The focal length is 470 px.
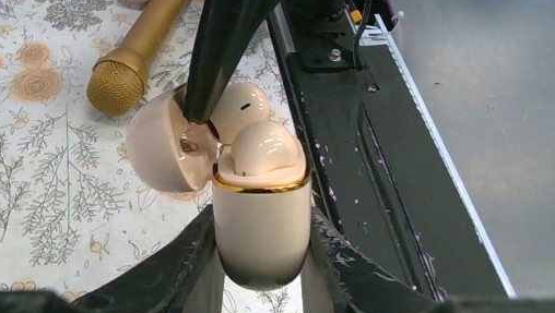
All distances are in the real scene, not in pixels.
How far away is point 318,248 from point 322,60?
0.41 metres

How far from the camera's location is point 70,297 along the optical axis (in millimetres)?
326

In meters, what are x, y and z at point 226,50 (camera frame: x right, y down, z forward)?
(-0.011, -0.023, 0.102)

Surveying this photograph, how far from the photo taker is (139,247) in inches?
14.06

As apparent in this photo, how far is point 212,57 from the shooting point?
103 millimetres

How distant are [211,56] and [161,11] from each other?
403 millimetres

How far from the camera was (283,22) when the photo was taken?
531 millimetres

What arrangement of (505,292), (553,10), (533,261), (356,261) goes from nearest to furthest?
(356,261) < (505,292) < (533,261) < (553,10)

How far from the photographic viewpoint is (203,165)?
109 millimetres

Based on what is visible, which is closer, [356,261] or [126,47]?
[356,261]

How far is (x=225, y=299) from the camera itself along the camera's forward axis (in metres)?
0.34

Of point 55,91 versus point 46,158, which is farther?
point 55,91

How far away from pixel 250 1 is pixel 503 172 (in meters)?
0.42

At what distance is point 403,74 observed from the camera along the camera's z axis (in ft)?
1.68

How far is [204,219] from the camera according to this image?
12.6cm

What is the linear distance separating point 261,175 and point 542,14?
2.169ft

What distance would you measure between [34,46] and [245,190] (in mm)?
446

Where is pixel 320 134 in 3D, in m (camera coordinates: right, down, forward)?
(0.040, -0.021, 0.446)

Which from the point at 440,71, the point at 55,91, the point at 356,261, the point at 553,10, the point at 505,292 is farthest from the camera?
the point at 553,10

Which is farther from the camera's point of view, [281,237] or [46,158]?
[46,158]

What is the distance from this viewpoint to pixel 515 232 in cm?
41.5

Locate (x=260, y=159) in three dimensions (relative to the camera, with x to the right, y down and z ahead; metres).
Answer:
(-0.004, 0.001, 0.102)
